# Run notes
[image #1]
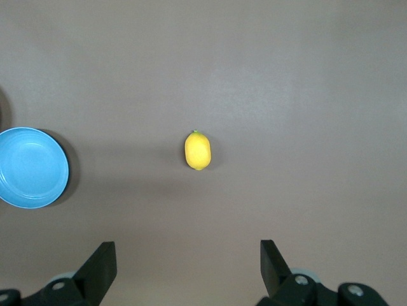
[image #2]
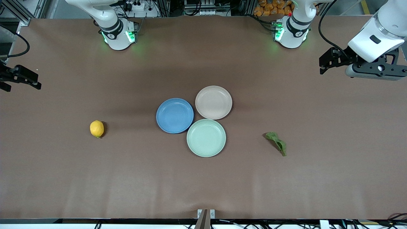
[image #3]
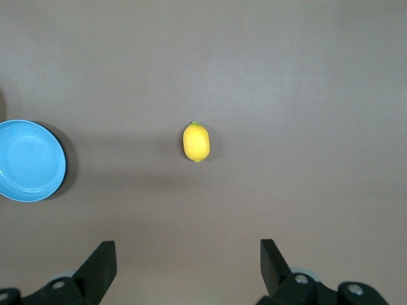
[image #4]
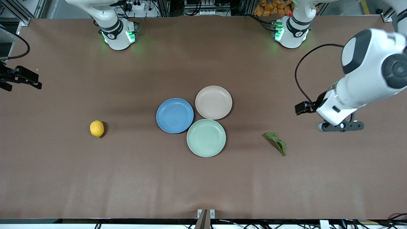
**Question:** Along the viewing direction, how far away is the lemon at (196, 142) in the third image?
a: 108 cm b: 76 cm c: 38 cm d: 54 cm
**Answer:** d

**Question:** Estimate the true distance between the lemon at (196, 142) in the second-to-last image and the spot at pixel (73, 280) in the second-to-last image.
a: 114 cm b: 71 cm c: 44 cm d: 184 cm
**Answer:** c

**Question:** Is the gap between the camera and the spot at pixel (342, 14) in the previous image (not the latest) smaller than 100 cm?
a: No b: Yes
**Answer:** b

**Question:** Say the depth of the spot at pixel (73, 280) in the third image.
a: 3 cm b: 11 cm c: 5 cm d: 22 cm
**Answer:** b

